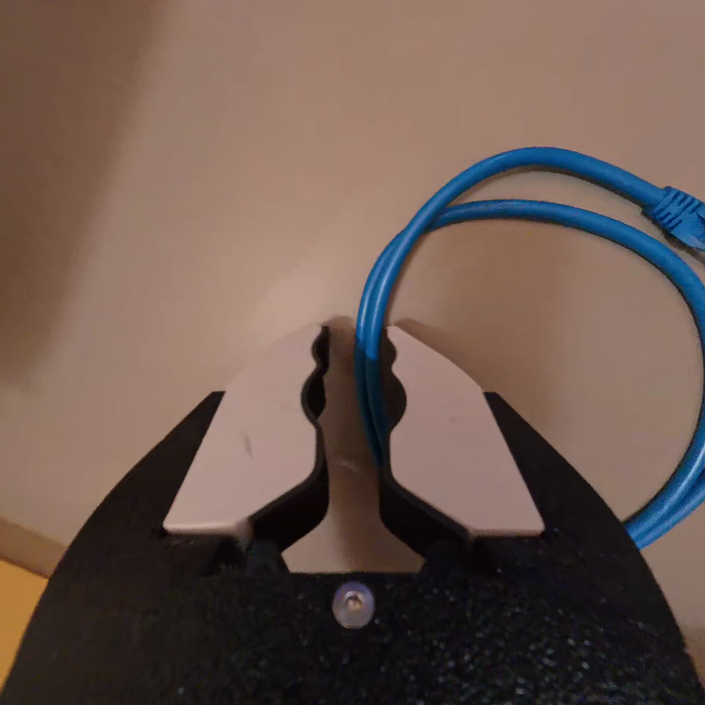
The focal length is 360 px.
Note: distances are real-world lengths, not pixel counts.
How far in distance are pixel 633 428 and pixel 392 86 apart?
16.5 cm

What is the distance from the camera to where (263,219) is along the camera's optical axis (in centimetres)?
14.3

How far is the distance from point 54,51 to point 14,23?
17mm

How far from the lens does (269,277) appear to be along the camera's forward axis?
14.7 cm

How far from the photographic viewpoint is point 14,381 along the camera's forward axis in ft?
0.53

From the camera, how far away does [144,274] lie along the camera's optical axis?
0.15 m

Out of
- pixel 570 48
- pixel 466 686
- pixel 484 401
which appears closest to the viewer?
pixel 466 686

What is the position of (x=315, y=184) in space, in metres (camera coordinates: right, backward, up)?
(-0.014, -0.139, 0.065)

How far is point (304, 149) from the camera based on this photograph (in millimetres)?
137

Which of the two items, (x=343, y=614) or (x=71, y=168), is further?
(x=71, y=168)

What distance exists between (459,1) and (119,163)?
0.452 ft

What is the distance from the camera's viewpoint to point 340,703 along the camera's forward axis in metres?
0.04

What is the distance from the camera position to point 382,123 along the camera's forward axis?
0.439 feet

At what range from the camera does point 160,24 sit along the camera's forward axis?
133 mm

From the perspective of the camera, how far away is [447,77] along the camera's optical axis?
129mm

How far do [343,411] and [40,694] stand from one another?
118 mm

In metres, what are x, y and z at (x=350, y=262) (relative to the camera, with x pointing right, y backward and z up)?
(0.000, -0.143, 0.036)

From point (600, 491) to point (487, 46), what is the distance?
0.592ft

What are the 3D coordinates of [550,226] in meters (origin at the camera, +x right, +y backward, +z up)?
(0.076, -0.135, 0.048)

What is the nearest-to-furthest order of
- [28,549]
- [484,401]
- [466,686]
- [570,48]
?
[466,686] < [484,401] < [570,48] < [28,549]

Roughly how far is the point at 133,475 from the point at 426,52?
0.523ft

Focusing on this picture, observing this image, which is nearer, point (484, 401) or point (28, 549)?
point (484, 401)
